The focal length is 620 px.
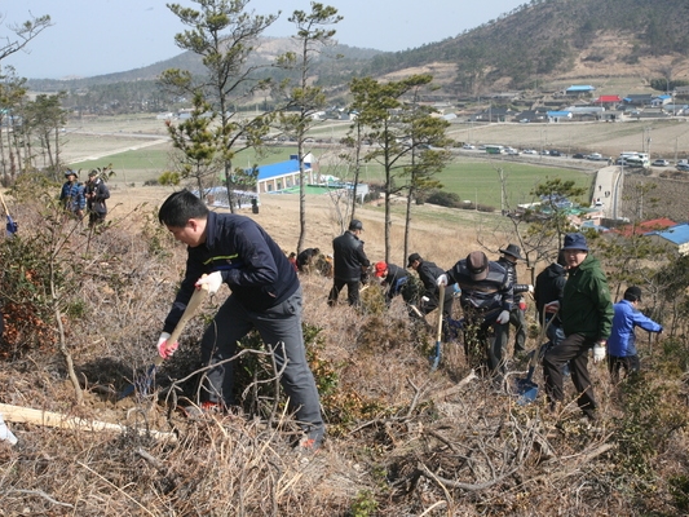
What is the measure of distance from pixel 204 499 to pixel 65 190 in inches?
303

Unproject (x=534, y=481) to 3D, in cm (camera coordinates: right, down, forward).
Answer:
(92, 108, 298)

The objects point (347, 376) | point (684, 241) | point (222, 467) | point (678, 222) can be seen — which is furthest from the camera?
point (678, 222)

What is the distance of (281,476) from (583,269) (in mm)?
2856

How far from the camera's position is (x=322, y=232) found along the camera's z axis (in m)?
31.4

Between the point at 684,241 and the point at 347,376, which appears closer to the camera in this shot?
the point at 347,376

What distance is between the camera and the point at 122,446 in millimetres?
2803

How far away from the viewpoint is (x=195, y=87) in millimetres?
17348

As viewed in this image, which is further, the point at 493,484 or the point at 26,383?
the point at 26,383

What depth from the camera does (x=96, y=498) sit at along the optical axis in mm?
2481

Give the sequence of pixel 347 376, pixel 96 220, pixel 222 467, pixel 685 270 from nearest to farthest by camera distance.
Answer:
pixel 222 467, pixel 347 376, pixel 96 220, pixel 685 270

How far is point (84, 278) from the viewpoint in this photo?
15.3 feet

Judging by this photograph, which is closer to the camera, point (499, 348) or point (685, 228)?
point (499, 348)

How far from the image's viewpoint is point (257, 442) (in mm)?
2731

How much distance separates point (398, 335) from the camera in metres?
5.48

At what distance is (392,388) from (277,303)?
4.87ft

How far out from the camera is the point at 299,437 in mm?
3285

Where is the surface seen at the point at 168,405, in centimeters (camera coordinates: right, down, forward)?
(-95, 79, 336)

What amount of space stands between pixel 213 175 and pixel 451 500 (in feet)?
56.4

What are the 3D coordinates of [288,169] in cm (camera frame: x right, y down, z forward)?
(-502, -800, 5605)

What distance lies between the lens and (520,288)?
5881 mm

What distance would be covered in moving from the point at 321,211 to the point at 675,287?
24122 millimetres

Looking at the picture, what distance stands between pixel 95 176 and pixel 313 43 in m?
19.7
